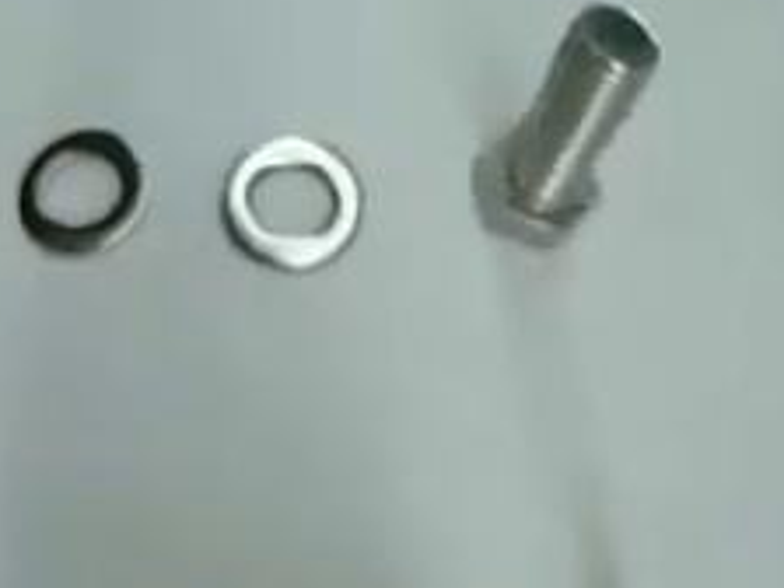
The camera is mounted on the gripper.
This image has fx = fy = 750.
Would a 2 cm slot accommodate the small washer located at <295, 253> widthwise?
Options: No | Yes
No
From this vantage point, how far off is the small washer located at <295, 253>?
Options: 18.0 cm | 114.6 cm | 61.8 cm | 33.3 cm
18.0 cm
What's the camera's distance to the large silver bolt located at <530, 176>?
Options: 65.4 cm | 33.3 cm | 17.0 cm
17.0 cm
